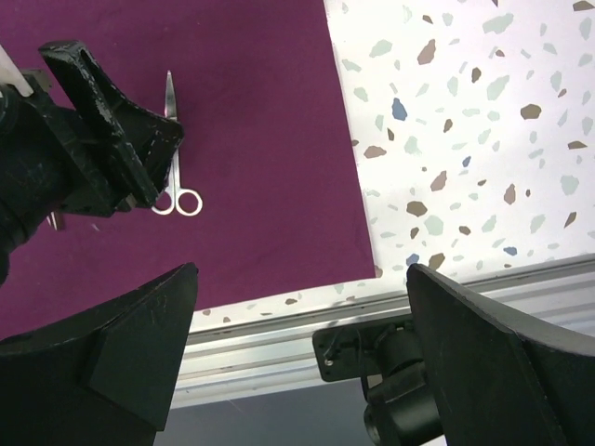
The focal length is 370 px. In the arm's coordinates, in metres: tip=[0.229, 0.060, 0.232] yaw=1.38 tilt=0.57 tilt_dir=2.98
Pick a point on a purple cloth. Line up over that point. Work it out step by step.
Purple cloth: pixel (280, 227)
Going straight down, the gripper lands at: (308, 180)
Error right in the picture ≈ -0.030 m
Error up in the picture ≈ -0.050 m
Picture right, in the arm's axes = (cos(yaw), sin(yaw)) = (cos(1.38), sin(1.38)) = (0.190, 0.982)
Picture up, in the arm's axes = (-sin(yaw), cos(yaw)) = (-0.982, 0.190)
Move = error right × picture right + error up × picture up = -0.030 × (0.190, 0.982) + (-0.050) × (-0.982, 0.190) = (0.043, -0.039) m
Target = tip + move = (0.229, 0.060) + (0.043, -0.039) = (0.272, 0.021) m
Length of the move = √(0.043² + (-0.039)²) = 0.058 m
Already lined up (within 0.02 m)? 0.058 ≥ 0.02, so no
